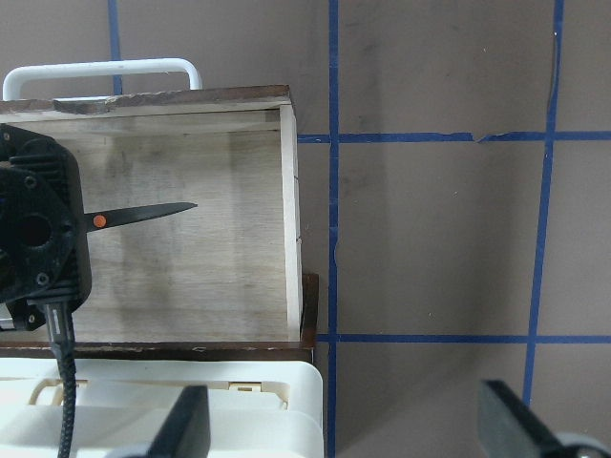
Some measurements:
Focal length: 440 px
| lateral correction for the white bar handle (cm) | left by 25.2 |
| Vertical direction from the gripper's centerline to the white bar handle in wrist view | up |
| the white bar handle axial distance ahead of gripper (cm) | 22.1 |
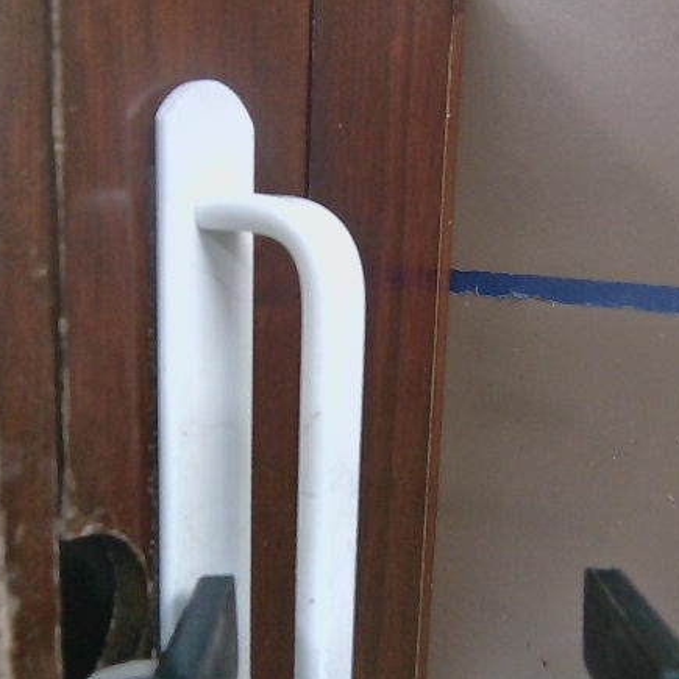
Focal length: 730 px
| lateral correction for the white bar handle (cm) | left by 3.8 |
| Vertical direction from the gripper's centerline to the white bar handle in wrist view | up |
